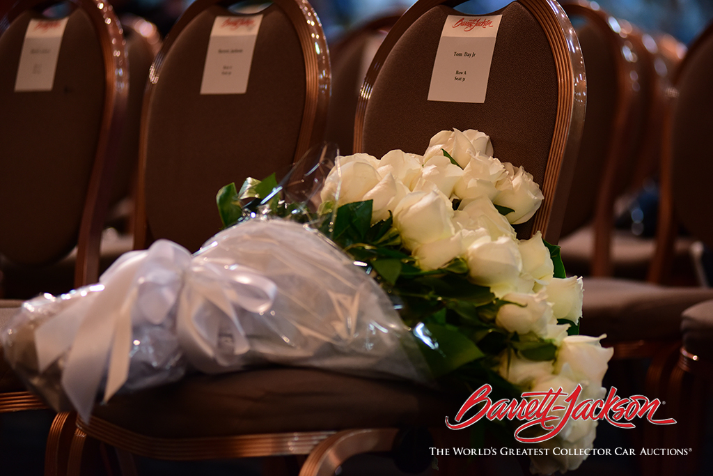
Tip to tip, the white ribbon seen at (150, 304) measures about 26 centimetres.
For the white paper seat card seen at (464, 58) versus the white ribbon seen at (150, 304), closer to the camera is the white ribbon.
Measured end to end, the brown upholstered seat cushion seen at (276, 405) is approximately 44 centimetres.
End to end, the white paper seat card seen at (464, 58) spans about 14 centimetres.
